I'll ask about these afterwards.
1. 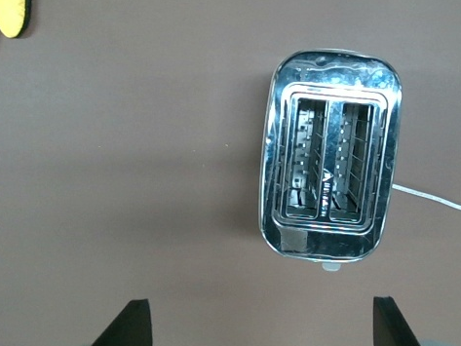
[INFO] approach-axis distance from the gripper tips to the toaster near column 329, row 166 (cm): 28
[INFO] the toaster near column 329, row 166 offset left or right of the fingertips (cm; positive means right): 6
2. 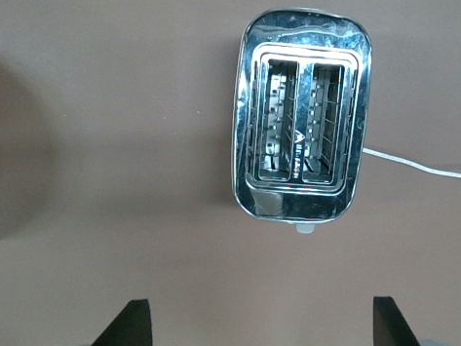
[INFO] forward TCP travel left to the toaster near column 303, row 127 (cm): 28
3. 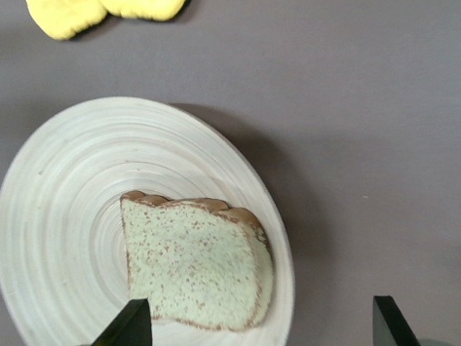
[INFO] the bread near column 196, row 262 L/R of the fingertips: left
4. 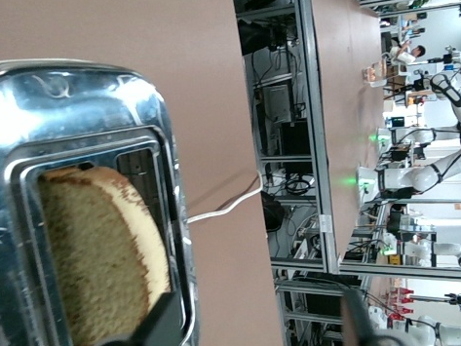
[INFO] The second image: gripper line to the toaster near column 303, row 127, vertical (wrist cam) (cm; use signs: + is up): 7
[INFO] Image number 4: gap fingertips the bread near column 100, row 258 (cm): 9
